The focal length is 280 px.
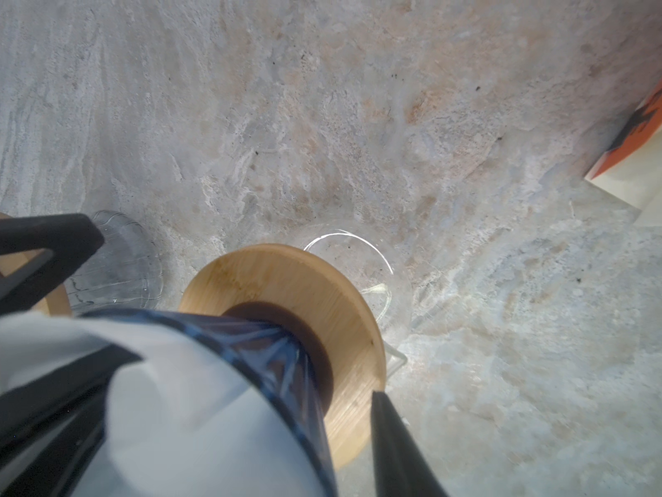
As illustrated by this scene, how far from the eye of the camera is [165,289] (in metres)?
0.290

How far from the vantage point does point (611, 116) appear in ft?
0.549

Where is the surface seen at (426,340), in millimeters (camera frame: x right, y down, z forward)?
(77, 70, 224)

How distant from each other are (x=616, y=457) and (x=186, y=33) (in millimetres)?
450

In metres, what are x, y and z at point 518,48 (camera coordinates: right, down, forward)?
(0.117, -0.117, 0.174)

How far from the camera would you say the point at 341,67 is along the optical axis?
0.204m

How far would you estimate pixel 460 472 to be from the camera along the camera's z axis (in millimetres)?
237

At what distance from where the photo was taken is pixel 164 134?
0.256 metres

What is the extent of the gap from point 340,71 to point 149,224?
0.746 ft

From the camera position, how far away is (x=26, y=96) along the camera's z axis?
11.64 inches

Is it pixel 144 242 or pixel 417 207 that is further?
pixel 144 242

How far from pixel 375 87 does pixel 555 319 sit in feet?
0.657

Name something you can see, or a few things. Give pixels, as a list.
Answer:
- glass carafe [354, 258]
- dripper [264, 344]
- coffee filter [178, 413]

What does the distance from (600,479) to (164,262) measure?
1.328 ft

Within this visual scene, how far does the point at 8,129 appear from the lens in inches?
12.31

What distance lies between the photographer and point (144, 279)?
26.8 centimetres

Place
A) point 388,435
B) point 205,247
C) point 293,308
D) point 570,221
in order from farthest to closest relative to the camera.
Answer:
1. point 205,247
2. point 570,221
3. point 293,308
4. point 388,435

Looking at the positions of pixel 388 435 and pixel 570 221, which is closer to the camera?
pixel 388 435
